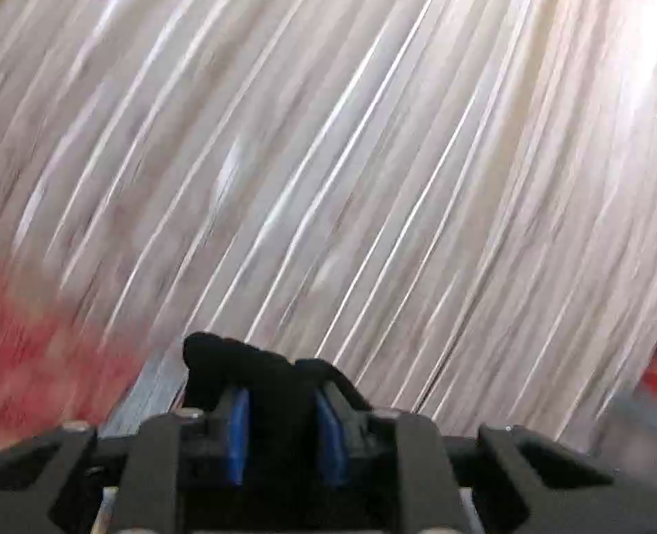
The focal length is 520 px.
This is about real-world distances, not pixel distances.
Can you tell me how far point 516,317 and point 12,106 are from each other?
1.371 metres

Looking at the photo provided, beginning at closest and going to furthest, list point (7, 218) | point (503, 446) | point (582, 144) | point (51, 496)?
point (51, 496)
point (503, 446)
point (7, 218)
point (582, 144)

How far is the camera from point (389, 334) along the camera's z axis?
1.260m

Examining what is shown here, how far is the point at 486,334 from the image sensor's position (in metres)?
1.314

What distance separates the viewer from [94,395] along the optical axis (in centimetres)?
76.2

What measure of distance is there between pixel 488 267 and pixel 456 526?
1275mm

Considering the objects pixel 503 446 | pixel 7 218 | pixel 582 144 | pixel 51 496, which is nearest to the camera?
pixel 51 496

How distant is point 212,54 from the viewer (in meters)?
1.070

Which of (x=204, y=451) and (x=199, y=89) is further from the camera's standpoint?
(x=199, y=89)

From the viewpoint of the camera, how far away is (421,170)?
1201 millimetres

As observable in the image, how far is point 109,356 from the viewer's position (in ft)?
2.756

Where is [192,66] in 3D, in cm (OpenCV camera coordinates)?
(-29.9, -45.0, 106.9)

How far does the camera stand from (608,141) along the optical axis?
1274 mm

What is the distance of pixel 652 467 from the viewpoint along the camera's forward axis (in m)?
1.117

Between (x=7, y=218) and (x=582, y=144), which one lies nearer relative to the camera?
(x=7, y=218)

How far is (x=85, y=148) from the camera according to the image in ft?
3.448

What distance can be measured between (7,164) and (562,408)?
162.7 cm

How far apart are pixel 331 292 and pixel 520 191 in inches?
21.64

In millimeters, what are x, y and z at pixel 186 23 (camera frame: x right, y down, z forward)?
(-313, -555, 1049)

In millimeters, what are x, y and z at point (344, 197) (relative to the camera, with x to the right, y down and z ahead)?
(37, -159, 1173)

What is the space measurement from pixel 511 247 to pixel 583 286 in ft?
0.923

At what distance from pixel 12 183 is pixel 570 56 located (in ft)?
4.764

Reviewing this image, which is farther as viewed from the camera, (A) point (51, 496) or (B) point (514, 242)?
(B) point (514, 242)
